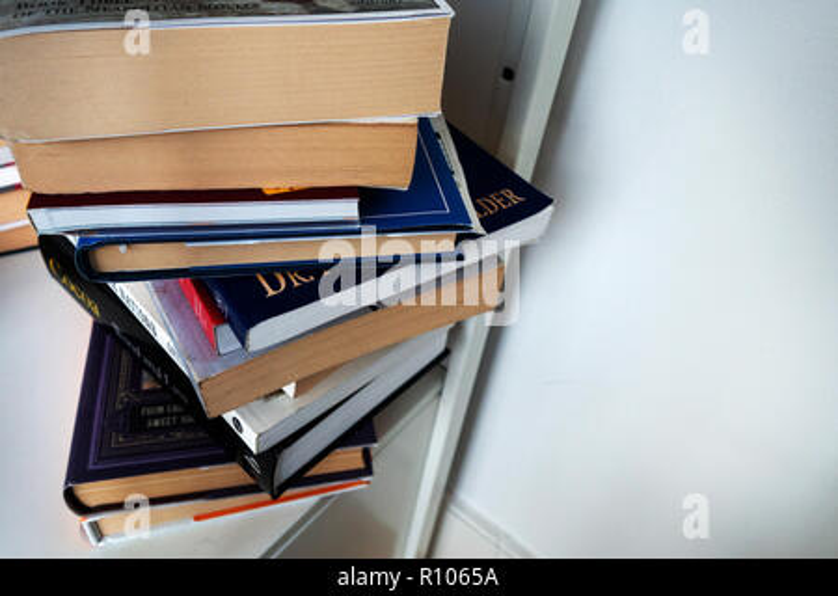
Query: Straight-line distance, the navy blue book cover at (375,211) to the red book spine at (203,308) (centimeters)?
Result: 10.2 centimeters
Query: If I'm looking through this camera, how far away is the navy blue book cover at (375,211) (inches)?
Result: 16.8 inches
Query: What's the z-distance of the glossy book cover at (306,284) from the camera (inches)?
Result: 17.2 inches
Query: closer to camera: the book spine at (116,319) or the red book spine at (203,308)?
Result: The red book spine
